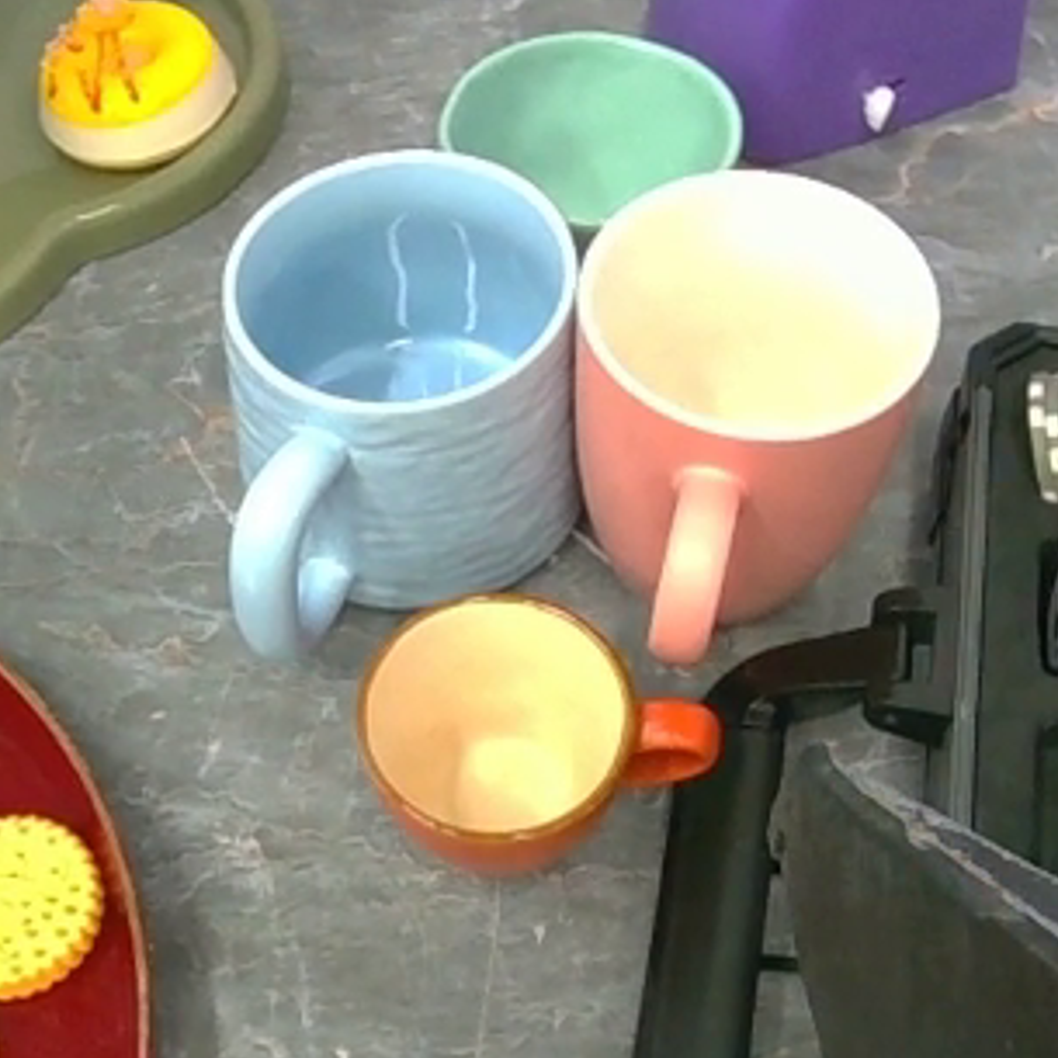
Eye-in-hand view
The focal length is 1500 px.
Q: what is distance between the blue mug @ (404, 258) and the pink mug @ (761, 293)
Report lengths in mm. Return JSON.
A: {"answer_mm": 103}
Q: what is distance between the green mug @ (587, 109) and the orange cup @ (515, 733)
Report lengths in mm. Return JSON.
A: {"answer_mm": 227}
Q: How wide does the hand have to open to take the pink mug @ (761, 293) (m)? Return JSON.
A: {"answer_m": 0.074}
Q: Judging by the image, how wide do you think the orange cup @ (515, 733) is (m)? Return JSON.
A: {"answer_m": 0.064}
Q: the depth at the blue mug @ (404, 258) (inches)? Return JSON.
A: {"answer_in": 16.6}
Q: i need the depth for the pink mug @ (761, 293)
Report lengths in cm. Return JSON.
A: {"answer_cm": 36.8}
